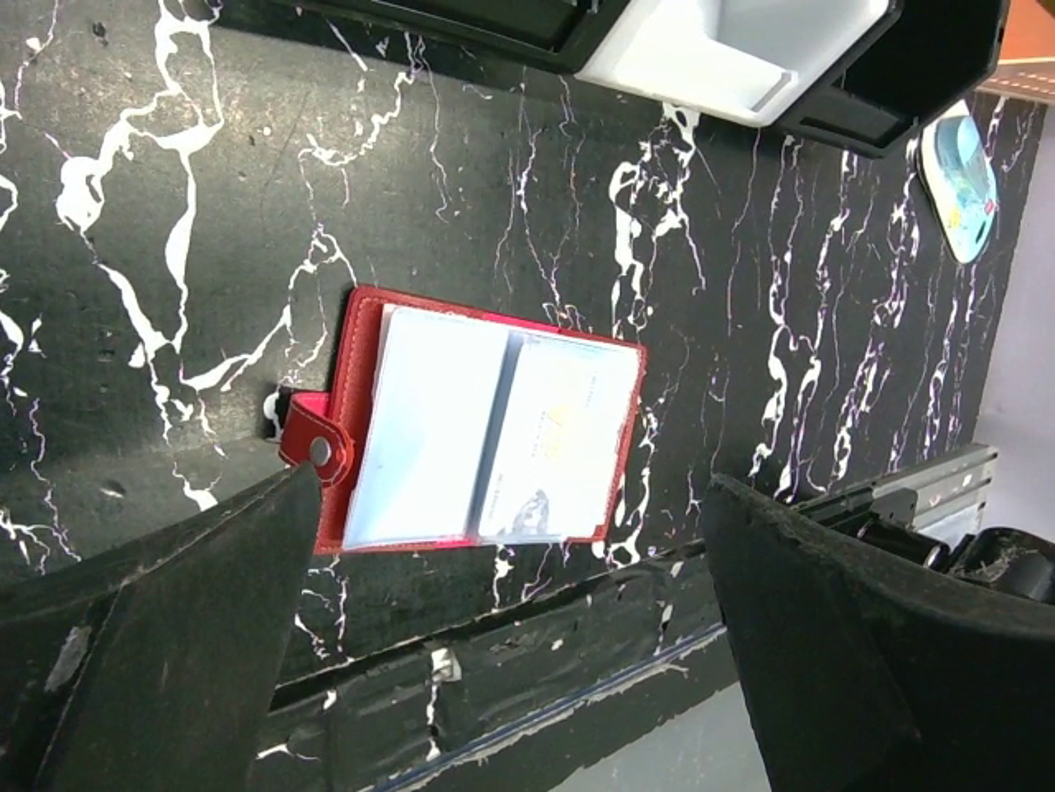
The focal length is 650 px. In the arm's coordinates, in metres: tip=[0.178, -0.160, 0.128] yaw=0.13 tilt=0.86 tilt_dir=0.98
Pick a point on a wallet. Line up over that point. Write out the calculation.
Wallet: at (317, 428)
Where the gripper would land: (322, 385)
Gap right in the picture: about -0.014 m
Gap up in the picture: about -0.006 m
Picture right, in the arm's axes = (cos(yaw), sin(yaw)) = (cos(0.13), sin(0.13)) = (0.992, 0.130)
Picture up, in the arm's axes = (-sin(yaw), cos(yaw)) = (-0.130, 0.992)
Move = gap right * picture right + gap up * picture up = -0.014 * (0.992, 0.130) + (-0.006) * (-0.130, 0.992) = (-0.013, -0.008) m
Goal = tip + move = (0.178, -0.160) + (-0.013, -0.008) = (0.165, -0.168) m
Distance to move = sqrt((-0.013)^2 + (-0.008)^2) = 0.015 m
Lined up before the move (within 0.02 m)? 0.015 < 0.02, so yes
